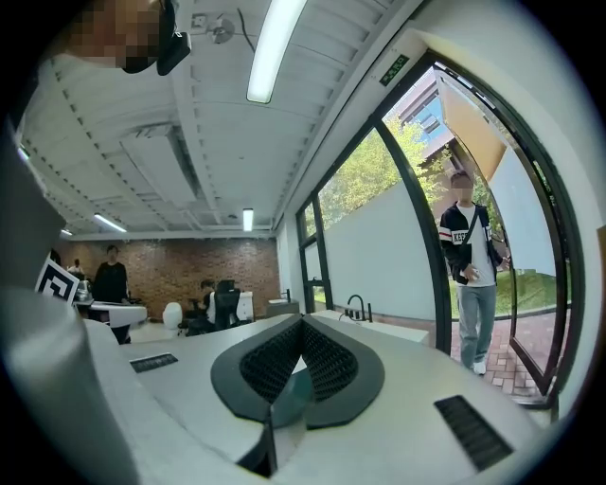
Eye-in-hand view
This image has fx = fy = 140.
[INFO] pixel 385,247 distance from lens: 6 ft
[INFO] depth at pixel 347,260: 8 ft
[INFO] pixel 184,237 z-depth: 18 ft
[INFO] estimated depth of pixel 263,305: 18 ft
[INFO] pixel 184,237 to pixel 347,260 straight line: 22 ft
[INFO] pixel 338,134 range from camera: 7 ft
[INFO] pixel 345,309 depth: 8 ft
